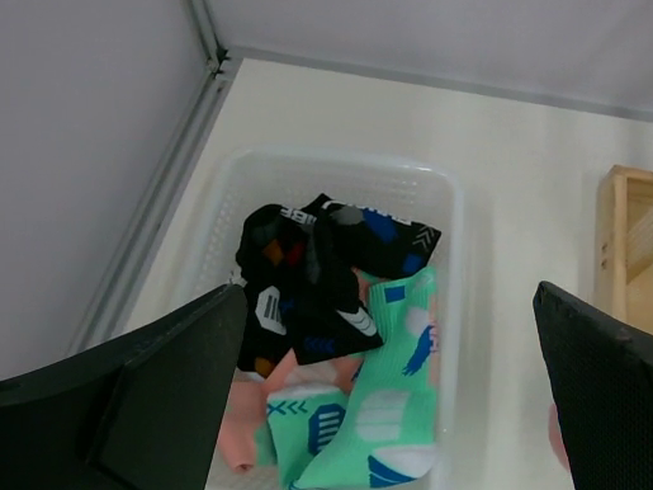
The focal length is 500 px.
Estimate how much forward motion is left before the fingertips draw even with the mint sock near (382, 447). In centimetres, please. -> about 4.0 cm
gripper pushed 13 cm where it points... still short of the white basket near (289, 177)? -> yes
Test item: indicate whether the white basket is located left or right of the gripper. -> left
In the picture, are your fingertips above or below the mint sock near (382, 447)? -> above
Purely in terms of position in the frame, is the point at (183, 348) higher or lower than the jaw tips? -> lower
